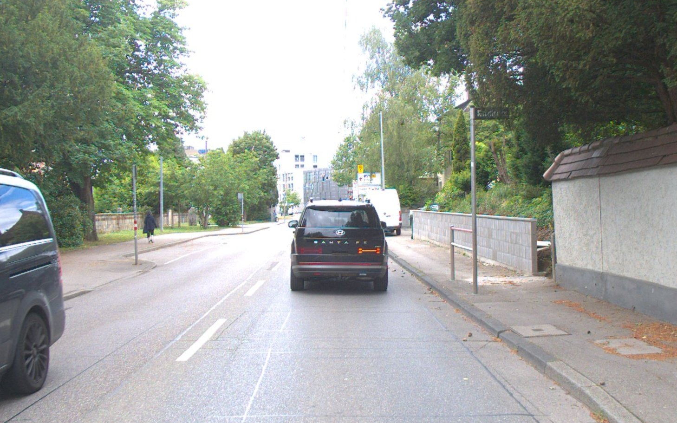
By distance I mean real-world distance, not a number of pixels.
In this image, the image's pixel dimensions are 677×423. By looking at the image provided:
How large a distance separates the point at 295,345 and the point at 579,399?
3305 millimetres

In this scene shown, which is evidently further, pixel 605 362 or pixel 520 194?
pixel 520 194

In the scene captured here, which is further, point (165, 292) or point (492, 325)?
point (165, 292)

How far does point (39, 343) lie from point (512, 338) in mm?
4995

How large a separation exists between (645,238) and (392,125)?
49.4m

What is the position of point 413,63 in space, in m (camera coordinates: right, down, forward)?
(2.10, -3.92, 20.92)

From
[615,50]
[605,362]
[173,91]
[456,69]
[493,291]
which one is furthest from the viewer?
[173,91]

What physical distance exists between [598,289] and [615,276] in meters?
0.72

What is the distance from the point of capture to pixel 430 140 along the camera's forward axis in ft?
208

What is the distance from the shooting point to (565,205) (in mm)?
12761

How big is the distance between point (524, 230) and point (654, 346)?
9136mm

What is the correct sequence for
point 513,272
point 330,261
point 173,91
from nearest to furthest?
point 330,261 < point 513,272 < point 173,91

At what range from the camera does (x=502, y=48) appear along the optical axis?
28.9ft

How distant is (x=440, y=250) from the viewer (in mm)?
23796

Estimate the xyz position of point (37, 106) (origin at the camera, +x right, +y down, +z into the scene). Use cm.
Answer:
(-818, -273, 2050)

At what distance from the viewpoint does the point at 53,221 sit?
7232 millimetres

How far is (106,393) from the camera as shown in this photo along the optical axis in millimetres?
5976

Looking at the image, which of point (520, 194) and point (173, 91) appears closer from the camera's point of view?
point (520, 194)

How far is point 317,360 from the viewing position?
7.36 m

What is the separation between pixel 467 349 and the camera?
25.8ft

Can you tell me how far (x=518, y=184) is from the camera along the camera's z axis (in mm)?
25335

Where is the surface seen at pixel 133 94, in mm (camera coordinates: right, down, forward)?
(-10495, -5674, 38540)

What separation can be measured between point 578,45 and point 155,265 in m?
16.4
